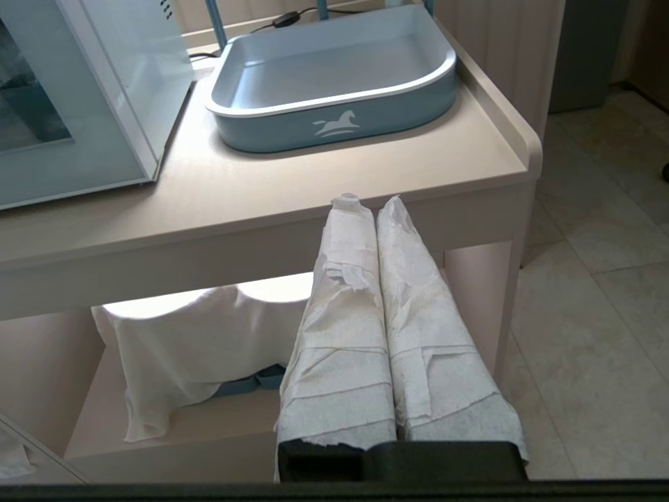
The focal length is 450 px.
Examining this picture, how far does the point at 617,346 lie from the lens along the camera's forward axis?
1287 mm

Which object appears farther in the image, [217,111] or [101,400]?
[101,400]

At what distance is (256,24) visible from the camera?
97.3 centimetres

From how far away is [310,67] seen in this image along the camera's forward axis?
0.777 m

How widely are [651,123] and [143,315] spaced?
2204 mm

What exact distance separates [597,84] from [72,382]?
96.71 inches

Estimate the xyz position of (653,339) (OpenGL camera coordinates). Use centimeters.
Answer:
(91.5, -25.6, -128.5)

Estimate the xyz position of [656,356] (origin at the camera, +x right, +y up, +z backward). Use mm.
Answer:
(898, -295, -1249)

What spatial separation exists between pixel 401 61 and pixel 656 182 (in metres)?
1.490

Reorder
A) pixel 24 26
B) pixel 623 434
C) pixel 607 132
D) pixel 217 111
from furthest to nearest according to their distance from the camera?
pixel 607 132, pixel 623 434, pixel 217 111, pixel 24 26

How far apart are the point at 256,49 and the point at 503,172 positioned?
54.6 cm

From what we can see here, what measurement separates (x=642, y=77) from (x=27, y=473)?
2788 mm

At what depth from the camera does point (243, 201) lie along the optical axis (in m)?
0.515

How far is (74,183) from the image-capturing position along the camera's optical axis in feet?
1.809

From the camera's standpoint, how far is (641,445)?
1.100m

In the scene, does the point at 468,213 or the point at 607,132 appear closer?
the point at 468,213

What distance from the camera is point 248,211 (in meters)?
0.499

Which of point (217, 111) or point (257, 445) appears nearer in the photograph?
point (217, 111)

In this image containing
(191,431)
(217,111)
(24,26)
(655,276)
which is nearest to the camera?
(24,26)

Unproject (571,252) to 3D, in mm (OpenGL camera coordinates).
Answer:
(814, -4, -1545)

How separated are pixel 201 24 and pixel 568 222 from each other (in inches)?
54.22

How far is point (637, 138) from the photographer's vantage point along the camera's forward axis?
6.294ft

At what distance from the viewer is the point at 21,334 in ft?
2.629
